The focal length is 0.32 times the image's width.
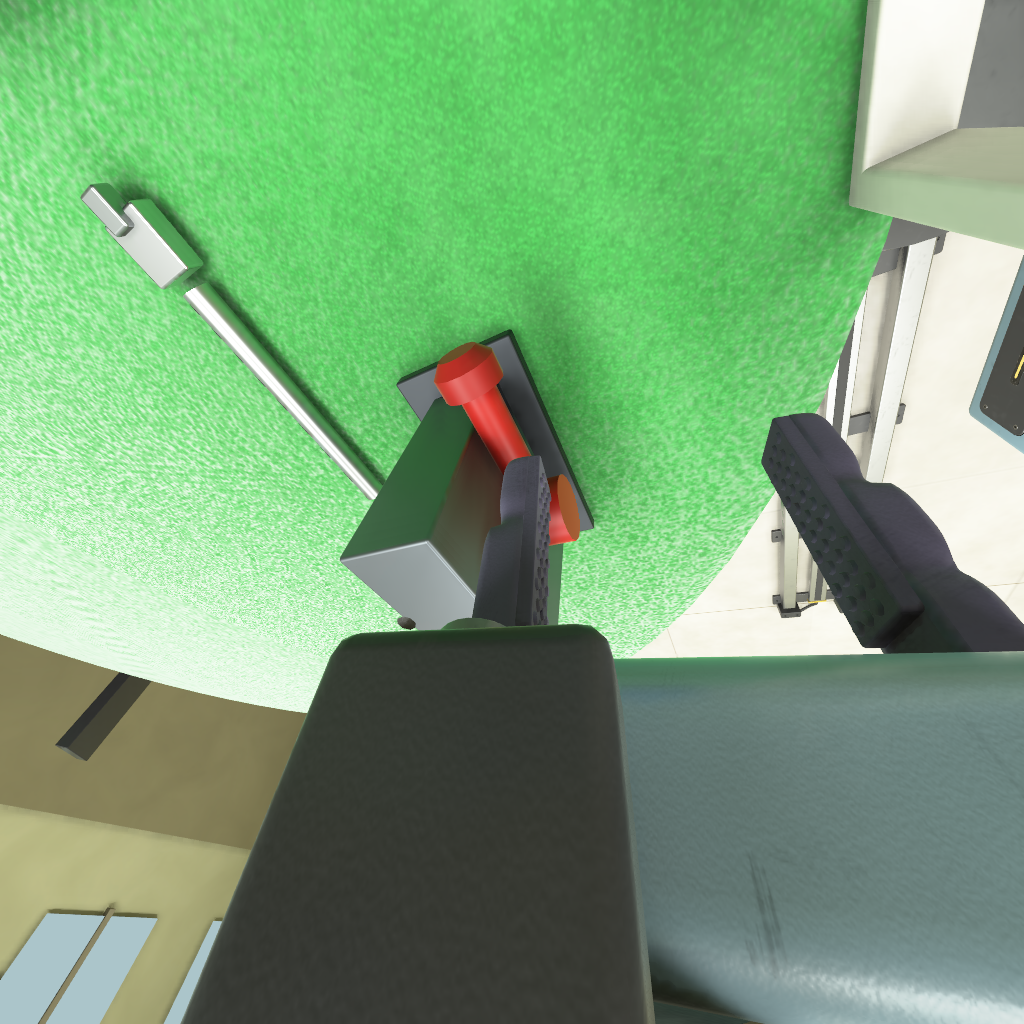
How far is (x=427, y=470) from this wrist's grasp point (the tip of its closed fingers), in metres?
0.090

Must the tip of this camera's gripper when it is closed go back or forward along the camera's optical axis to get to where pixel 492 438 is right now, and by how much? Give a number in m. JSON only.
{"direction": "forward", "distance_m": 0.075}

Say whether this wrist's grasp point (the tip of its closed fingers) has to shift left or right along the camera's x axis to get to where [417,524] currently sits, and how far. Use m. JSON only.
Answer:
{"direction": "left", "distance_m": 0.051}

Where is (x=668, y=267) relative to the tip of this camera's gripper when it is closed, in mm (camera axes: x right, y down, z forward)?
(73, -119, 83)

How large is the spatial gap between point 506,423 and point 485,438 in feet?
0.044

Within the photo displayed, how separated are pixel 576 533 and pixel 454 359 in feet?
0.406

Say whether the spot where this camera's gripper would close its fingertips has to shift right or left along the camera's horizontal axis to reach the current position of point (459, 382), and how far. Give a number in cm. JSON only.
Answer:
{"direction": "left", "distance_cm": 3.5}

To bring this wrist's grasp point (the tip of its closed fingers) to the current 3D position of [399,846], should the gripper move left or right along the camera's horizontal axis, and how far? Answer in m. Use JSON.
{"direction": "left", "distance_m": 0.020}

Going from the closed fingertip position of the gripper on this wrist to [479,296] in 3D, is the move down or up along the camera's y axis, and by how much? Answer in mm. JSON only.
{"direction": "up", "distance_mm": 117}

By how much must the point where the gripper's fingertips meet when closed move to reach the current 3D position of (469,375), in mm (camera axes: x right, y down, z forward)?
(-30, -49, 49)

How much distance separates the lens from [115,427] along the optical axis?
347 mm

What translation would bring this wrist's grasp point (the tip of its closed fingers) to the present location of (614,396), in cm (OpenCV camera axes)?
(5.9, -6.7, 13.8)

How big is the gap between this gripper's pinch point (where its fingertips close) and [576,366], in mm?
155

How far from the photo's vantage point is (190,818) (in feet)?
7.895

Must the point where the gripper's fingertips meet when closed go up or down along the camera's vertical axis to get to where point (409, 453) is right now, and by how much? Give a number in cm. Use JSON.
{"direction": "up", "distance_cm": 2.1}

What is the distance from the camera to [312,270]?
8.98 inches

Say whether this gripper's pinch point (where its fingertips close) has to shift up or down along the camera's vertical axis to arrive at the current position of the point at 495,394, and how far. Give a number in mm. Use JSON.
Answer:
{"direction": "up", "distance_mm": 45}

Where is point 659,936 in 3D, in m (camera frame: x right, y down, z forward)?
(0.014, 0.041, 0.036)

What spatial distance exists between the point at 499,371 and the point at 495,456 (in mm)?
45

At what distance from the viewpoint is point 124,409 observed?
33.0cm
